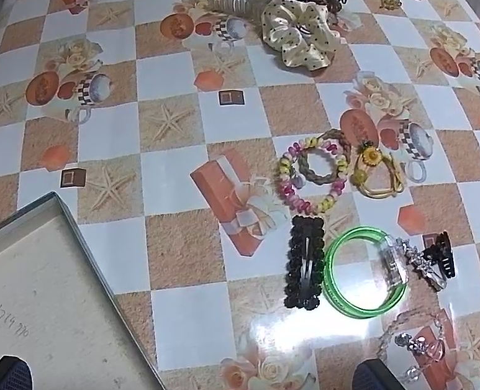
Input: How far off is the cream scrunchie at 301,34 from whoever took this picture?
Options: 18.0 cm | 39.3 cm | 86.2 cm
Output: 39.3 cm
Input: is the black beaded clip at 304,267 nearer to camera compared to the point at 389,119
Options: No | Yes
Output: Yes
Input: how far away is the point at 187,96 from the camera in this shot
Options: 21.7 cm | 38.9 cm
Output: 38.9 cm
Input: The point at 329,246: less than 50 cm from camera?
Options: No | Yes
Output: Yes
